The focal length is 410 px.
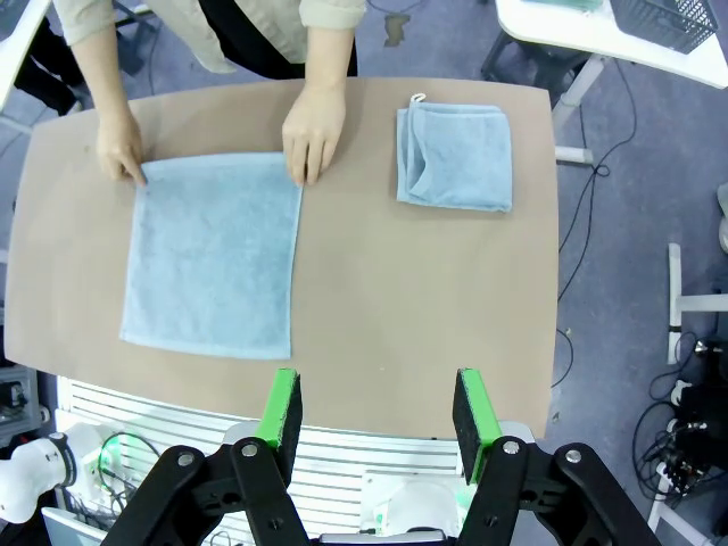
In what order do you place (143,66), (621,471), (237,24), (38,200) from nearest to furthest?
(237,24)
(38,200)
(621,471)
(143,66)

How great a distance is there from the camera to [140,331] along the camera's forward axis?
0.681m

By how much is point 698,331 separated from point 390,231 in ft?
5.257

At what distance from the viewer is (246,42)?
65.5cm

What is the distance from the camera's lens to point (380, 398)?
0.628 meters

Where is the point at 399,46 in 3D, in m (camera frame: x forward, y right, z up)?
(1.603, 0.145, 1.032)

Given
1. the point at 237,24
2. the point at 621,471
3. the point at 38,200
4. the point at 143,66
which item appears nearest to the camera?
the point at 237,24

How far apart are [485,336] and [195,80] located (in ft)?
5.994

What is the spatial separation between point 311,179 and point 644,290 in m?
1.451

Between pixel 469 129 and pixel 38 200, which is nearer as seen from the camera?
pixel 469 129

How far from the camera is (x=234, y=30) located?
61.0 cm

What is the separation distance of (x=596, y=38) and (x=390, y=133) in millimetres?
490

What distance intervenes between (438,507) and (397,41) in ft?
5.727

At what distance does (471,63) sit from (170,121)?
53.43 inches

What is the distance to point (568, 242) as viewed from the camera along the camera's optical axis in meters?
1.457

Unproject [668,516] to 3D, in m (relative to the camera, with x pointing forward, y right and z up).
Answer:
(1.195, 1.282, -1.001)

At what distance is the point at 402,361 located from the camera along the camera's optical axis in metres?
0.628

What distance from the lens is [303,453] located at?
30.39 inches

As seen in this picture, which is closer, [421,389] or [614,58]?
[421,389]

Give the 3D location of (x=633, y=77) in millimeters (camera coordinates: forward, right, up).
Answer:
(1452, 1229, 940)

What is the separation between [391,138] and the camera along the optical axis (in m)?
0.655

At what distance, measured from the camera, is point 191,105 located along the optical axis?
2.306 feet

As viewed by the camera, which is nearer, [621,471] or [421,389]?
[421,389]
